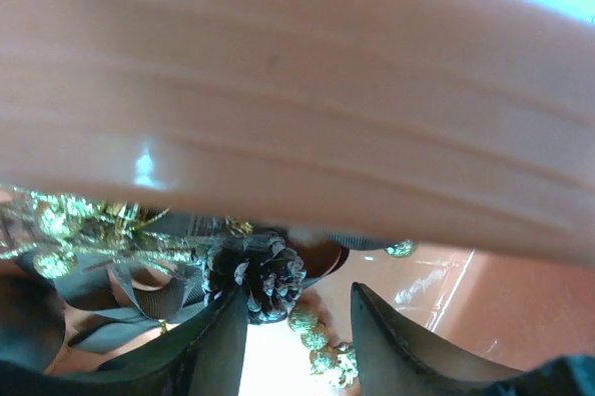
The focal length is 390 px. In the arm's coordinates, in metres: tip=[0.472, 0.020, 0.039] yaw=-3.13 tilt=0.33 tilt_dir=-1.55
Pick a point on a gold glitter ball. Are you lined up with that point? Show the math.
Gold glitter ball: at (51, 264)
Spot straight below the gripper: (296, 288)
Offset right in the picture: about -0.091 m
Offset up in the picture: about 0.013 m
Picture right, in the arm's axes = (cos(yaw), sin(yaw)) = (cos(-3.13), sin(-3.13)) = (-1.000, -0.012)
Picture up, in the arm's axes = (-sin(yaw), cos(yaw)) = (0.012, -1.000)
Move = offset right * picture right + offset up * picture up = -0.091 * (-1.000, -0.012) + 0.013 * (0.012, -1.000) = (0.091, -0.012) m
New position = tip + move = (0.472, 0.020) + (0.091, -0.012) = (0.563, 0.008) m
Distance to move = sqrt(0.091^2 + (-0.012)^2) = 0.092 m
Lined up (within 0.02 m)? 0.092 >= 0.02, so no
